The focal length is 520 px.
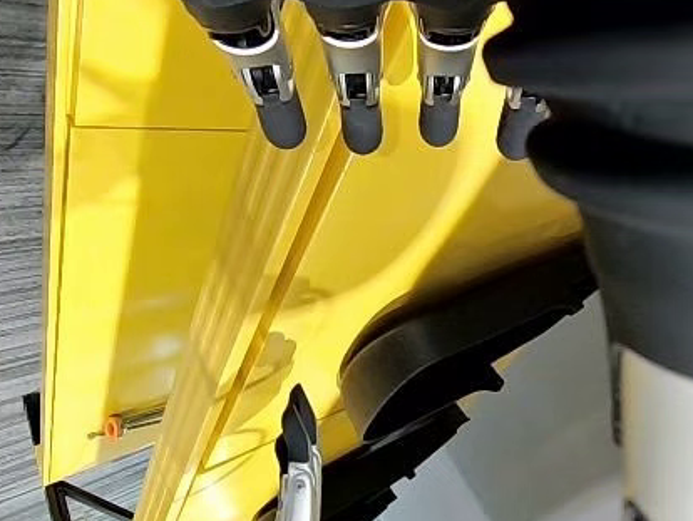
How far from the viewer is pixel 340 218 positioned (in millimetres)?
237

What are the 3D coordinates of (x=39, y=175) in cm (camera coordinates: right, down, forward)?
(-46.6, -13.1, 84.2)

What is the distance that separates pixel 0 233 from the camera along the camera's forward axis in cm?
88.2

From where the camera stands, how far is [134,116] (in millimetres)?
602

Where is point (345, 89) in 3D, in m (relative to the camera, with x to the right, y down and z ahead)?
(0.000, -0.048, 0.147)

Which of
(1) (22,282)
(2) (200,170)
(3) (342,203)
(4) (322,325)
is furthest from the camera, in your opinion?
(1) (22,282)

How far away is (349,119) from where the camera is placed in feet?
0.526

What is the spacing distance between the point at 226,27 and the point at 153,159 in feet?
1.918

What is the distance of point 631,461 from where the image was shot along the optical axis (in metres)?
0.075

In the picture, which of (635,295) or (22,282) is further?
(22,282)

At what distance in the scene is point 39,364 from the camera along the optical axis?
112.2cm

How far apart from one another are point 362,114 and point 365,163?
58 mm

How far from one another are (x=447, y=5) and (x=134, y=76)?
552 mm

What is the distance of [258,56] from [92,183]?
580 mm

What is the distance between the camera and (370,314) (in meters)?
0.333

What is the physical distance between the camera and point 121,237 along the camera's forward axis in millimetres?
714

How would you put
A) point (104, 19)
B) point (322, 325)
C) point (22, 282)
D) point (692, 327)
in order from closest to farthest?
point (692, 327)
point (322, 325)
point (104, 19)
point (22, 282)

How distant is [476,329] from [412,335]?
0.047 m

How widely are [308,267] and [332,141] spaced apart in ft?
0.242

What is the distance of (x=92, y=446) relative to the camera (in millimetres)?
1033

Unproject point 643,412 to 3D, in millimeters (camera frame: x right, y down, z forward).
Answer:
(40, 21, 69)

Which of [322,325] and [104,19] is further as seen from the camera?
[104,19]

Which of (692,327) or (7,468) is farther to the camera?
(7,468)
